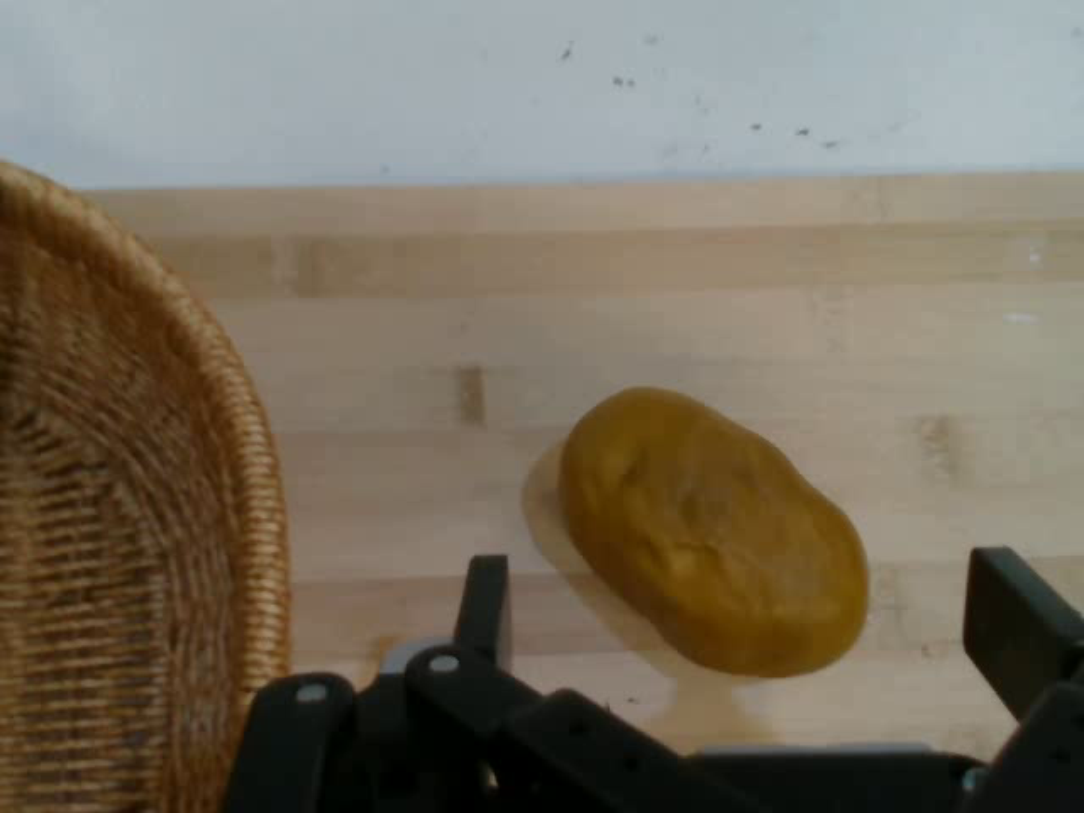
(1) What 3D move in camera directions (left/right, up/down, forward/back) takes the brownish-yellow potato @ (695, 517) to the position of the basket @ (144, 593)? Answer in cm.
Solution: left 15.4 cm, down 2.6 cm, forward 3.5 cm
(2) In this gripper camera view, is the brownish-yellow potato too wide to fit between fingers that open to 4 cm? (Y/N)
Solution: Y
